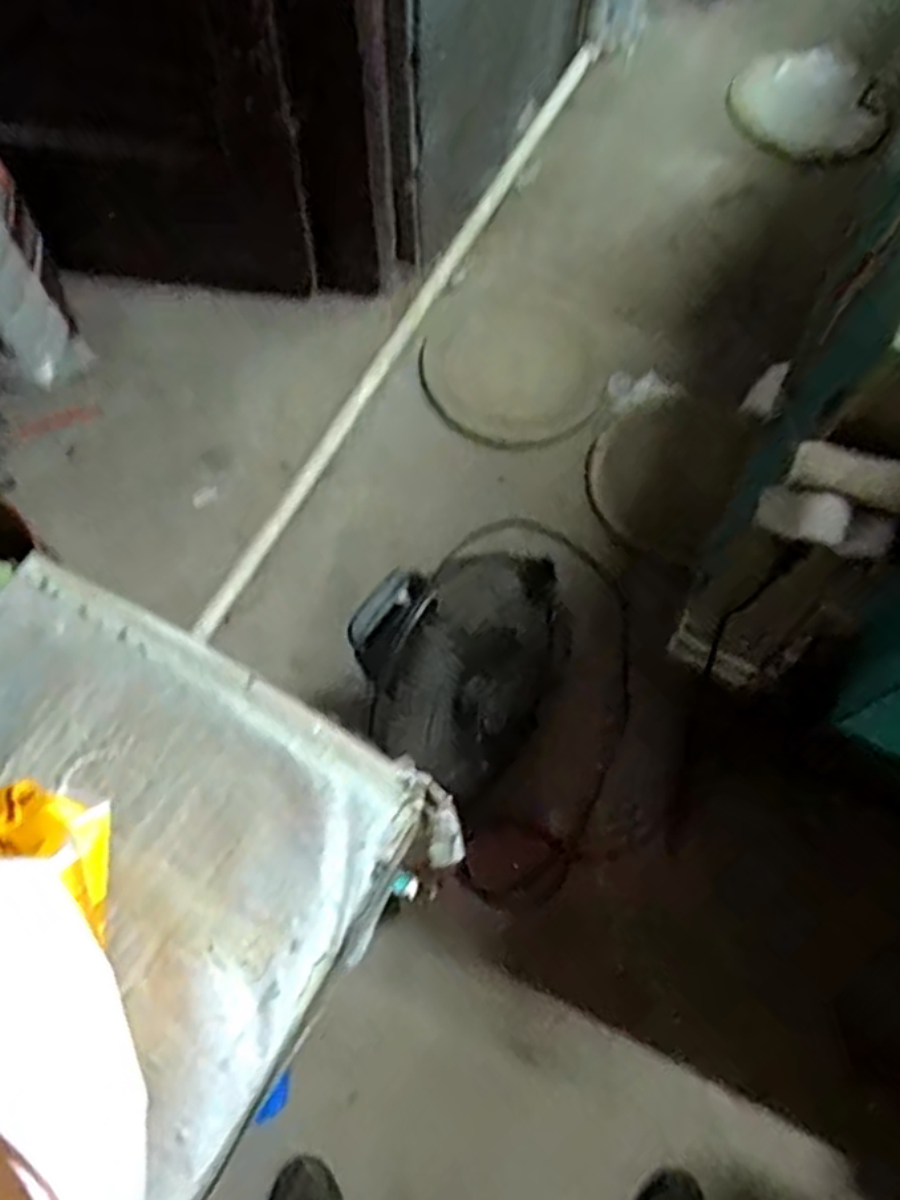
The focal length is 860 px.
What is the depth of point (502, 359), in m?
1.45
